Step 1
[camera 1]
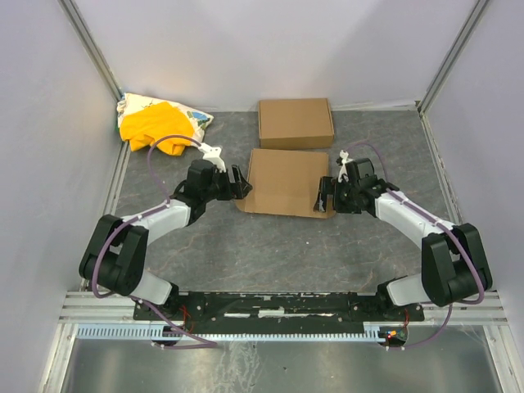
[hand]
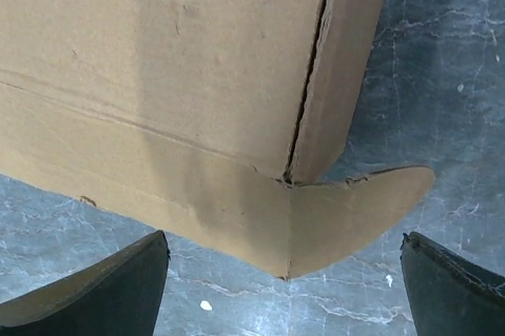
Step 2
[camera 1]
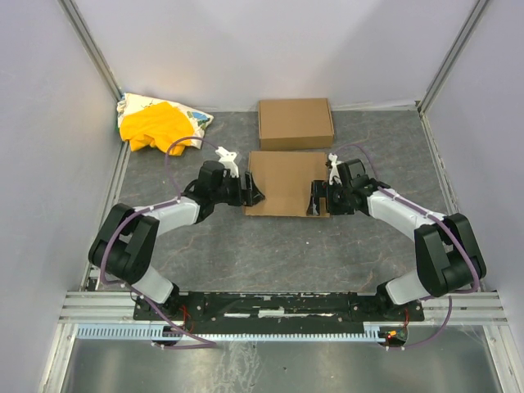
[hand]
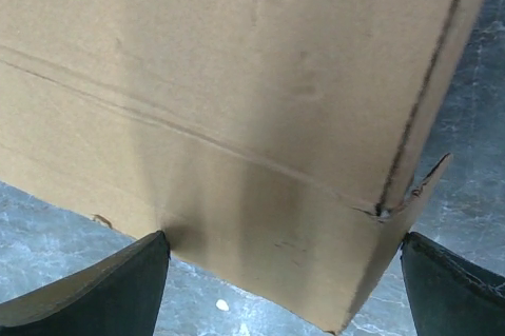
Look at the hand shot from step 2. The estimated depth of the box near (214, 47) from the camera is 0.10 m.
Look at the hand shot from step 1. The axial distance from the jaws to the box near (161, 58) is 0.03 m.
